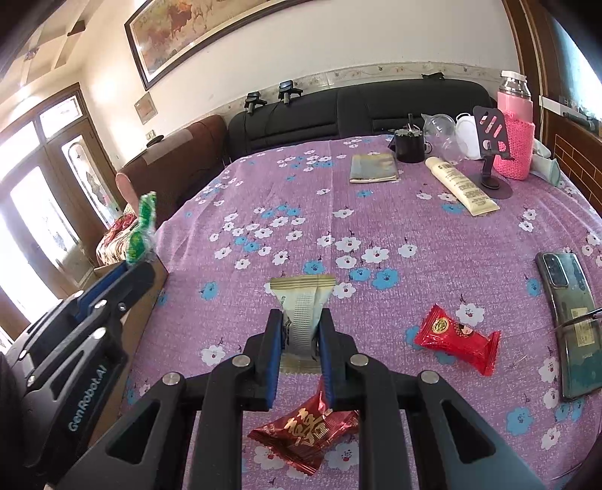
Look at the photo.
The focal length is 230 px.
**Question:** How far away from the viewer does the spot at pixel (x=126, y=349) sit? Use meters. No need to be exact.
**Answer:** 0.20 m

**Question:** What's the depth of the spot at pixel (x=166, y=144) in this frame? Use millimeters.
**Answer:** 1160 mm

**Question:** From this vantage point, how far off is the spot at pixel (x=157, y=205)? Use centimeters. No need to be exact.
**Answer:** 118 cm

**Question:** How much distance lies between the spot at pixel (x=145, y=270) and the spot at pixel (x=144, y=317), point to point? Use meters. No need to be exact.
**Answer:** 0.18 m

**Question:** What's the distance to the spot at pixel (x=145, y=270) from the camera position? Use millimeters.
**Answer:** 121 mm

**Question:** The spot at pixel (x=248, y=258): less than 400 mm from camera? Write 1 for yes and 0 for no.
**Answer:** 1

